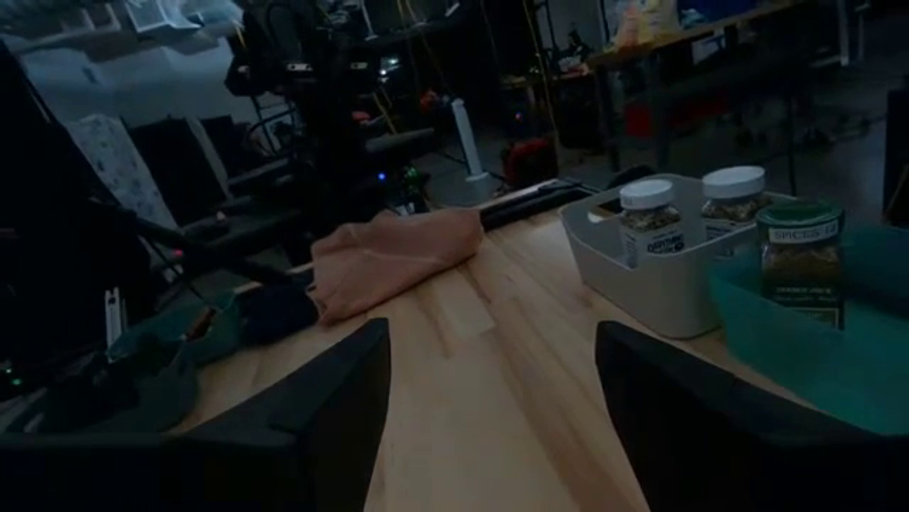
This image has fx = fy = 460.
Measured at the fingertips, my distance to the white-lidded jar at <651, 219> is 0.337 m.
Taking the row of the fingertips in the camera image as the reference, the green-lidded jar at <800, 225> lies above it.
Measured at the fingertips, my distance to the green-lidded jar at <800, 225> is 0.254 m.
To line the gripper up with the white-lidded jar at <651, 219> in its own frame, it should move 0.157 m right and 0.054 m down.
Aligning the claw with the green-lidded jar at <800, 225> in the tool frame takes 0.192 m right and 0.021 m down.
